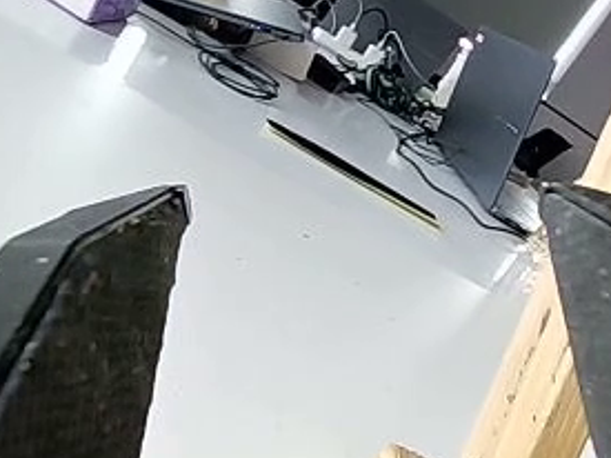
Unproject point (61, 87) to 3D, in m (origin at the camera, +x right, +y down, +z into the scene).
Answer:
(-0.159, -0.093, 0.443)

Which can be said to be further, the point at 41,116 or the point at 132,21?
the point at 132,21

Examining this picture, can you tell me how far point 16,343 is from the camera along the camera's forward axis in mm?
64

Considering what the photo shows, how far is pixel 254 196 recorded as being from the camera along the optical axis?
481mm

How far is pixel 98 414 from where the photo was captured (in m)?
0.08

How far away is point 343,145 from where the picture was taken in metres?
0.79

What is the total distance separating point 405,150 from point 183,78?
45.8 cm

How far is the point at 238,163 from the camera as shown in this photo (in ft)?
1.72

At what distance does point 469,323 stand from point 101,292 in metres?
0.48

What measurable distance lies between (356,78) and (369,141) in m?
0.34

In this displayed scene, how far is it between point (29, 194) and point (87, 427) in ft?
0.87

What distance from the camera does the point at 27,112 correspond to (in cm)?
38.5

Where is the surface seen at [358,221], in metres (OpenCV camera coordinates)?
(0.047, -0.007, 0.582)

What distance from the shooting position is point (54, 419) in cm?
6.7

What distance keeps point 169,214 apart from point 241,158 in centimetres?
44.4

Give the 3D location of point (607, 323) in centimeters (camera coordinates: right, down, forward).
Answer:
(3.5, 1.1, 7.7)

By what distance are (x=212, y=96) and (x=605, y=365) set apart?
0.60m

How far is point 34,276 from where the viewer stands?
72mm

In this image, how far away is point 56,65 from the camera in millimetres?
470
